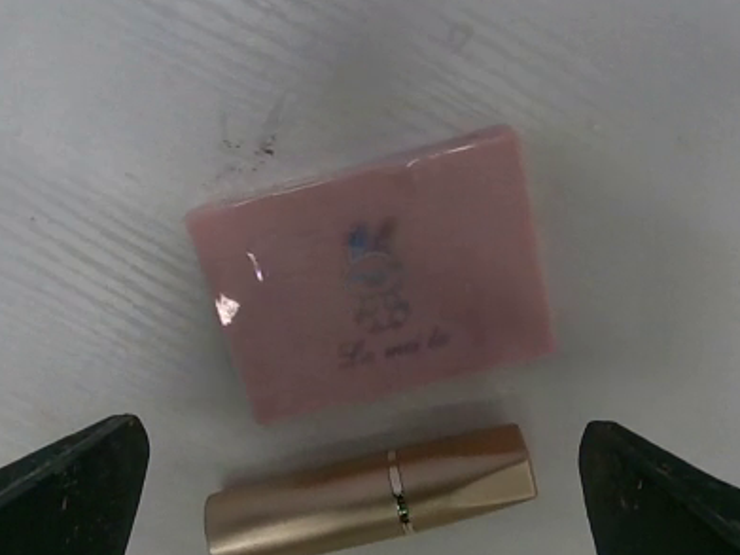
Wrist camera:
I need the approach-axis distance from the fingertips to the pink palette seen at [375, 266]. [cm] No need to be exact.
About 4cm along the axis.
